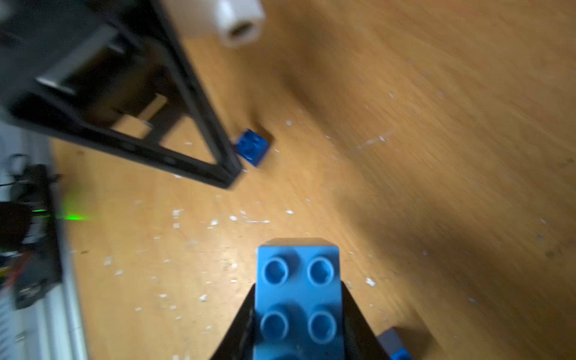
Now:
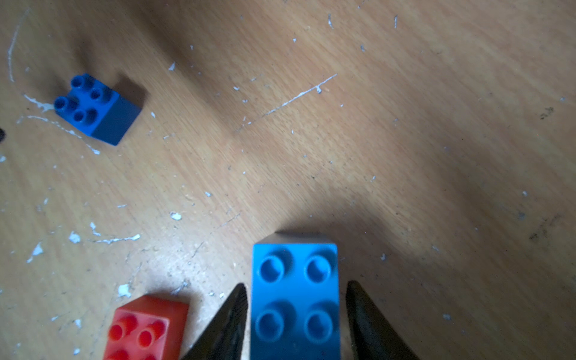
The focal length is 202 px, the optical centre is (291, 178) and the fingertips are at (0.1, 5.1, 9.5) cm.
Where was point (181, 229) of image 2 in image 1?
[292, 220]
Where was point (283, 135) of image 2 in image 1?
[357, 167]
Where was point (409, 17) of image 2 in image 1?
[451, 91]
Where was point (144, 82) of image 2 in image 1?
[273, 132]
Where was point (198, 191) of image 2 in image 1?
[303, 198]
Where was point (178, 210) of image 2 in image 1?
[290, 208]
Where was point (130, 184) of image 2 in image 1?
[263, 190]
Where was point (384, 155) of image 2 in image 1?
[428, 185]
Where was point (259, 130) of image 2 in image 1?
[342, 164]
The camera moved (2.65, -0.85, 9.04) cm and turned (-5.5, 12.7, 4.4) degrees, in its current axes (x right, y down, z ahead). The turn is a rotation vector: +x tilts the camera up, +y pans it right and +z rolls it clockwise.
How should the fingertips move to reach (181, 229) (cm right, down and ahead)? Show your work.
In image 1: (292, 220)
Lens distortion: small
Corrected for the turn = (292, 220) rotated by (5.5, -12.7, -4.4) degrees = (249, 202)
Shift in x = 249 - 181 = 68 px
Pixels from centre = 249 - 291 = -42 px
Depth = (focal length * move right - pixels from centre * move ahead) / shift = (202 * 2.65 - (-42) * 9.04) / 68 = (535.3 - (-379.68)) / 68 = 914.98 / 68 = 13.5 cm
Right of the camera: about -7.4 cm
Down from the camera: about 3.2 cm
Offset = (right, down, depth) - fingertips = (-7.4, 3.2, 13.5) - (0.1, 5.1, 9.5) = (-7.5, -1.9, 4.0) cm
If I closed now, would that point be between the fingertips? no
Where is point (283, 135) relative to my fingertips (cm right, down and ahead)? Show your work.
In image 1: (357, 167)
Lens distortion: small
Corrected for the turn = (357, 167) rotated by (5.5, -12.7, -4.4) degrees = (309, 145)
Shift in x = 309 - 283 = 26 px
Pixels from centre = 309 - 291 = 18 px
Depth = (focal length * move right - pixels from centre * move ahead) / shift = (202 * 2.65 - 18 * 9.04) / 26 = (535.3 - 162.72) / 26 = 372.58 / 26 = 14.3 cm
Right of the camera = (x - centre x) * depth / focal length = (283 - 291) * 14.3 / 202 = -0.6 cm
Down from the camera = (y - centre y) * depth / focal length = (135 - 178) * 14.3 / 202 = -3.0 cm
Offset = (right, down, depth) - fingertips = (-0.6, -3.0, 14.3) - (0.1, 5.1, 9.5) = (-0.7, -8.1, 4.8) cm
If I closed now, would that point be between the fingertips? no
